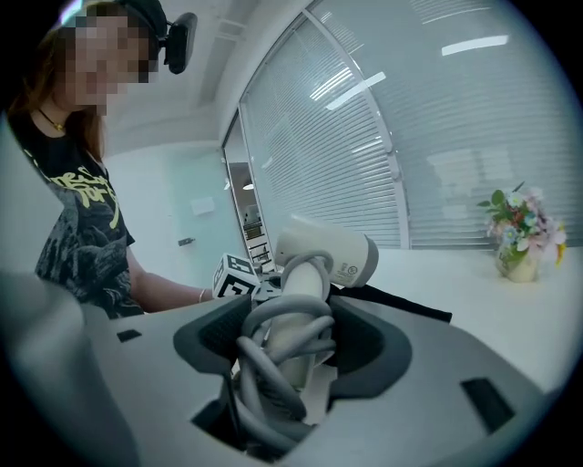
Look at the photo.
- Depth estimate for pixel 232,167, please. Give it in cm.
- 202.5cm
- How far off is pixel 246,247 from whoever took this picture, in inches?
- 80.6in
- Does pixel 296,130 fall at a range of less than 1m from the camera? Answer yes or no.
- yes
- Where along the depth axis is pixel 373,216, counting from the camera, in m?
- 0.527m
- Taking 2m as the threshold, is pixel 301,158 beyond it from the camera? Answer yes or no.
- no
